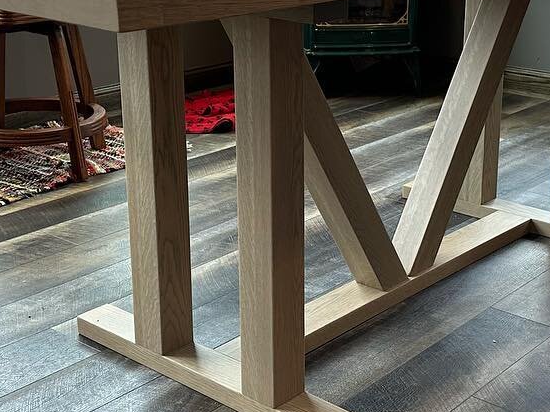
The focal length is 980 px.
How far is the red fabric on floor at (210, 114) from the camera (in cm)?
370.7
